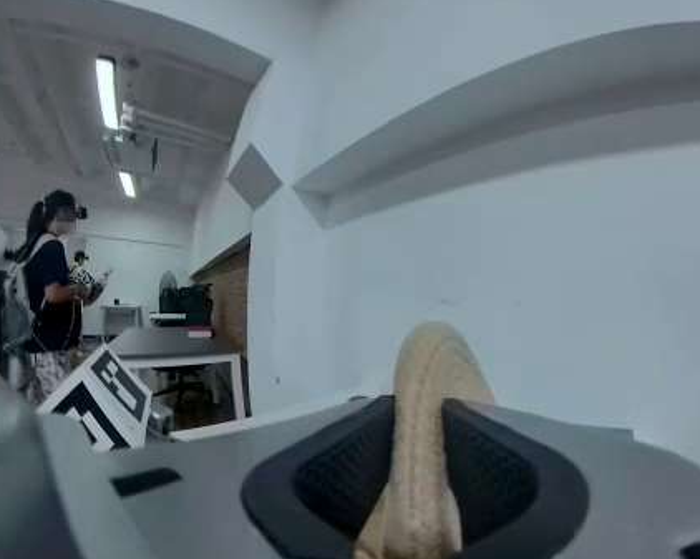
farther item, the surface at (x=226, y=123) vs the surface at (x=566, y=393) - The surface at (x=226, y=123)
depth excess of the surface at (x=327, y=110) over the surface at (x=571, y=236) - 474mm
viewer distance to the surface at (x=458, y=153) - 564mm
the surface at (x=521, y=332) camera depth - 423mm
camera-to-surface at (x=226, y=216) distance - 2287mm
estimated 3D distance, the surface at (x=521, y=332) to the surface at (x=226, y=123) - 3733mm
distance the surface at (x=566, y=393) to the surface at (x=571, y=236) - 315mm
